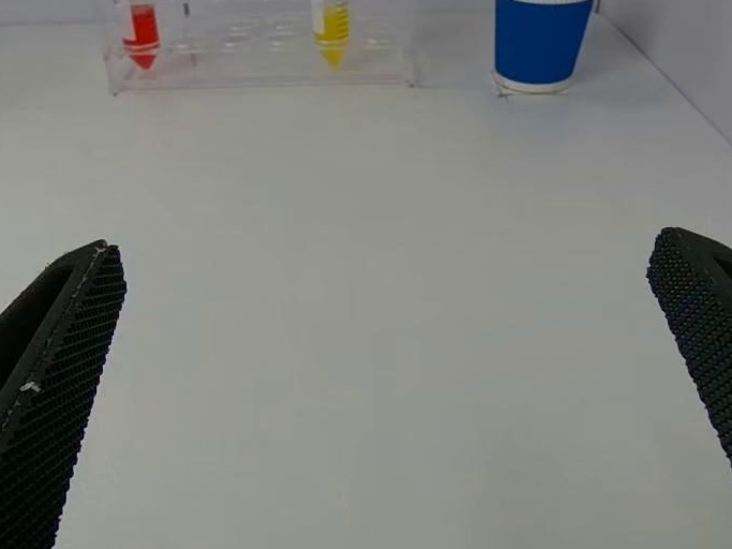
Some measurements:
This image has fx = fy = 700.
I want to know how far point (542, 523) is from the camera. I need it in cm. Roughly 24.1 centimetres from the viewpoint.
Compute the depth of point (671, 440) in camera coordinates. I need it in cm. Maybe 27.1 centimetres.
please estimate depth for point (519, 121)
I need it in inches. 19.4 inches or so.
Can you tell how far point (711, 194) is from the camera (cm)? 41.5 centimetres.
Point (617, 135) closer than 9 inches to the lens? no
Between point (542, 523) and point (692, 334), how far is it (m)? Roughly 0.149 metres.
